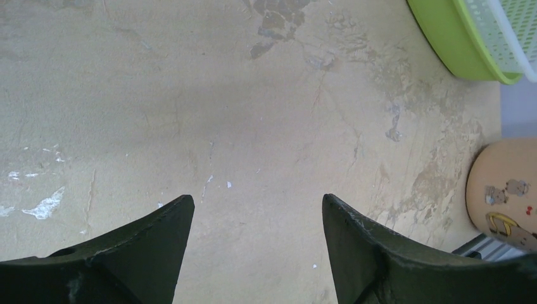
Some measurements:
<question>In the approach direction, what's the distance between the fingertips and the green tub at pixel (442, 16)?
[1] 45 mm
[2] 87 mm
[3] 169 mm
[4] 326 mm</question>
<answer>4</answer>
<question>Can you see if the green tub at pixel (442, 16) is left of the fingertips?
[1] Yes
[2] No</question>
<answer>2</answer>
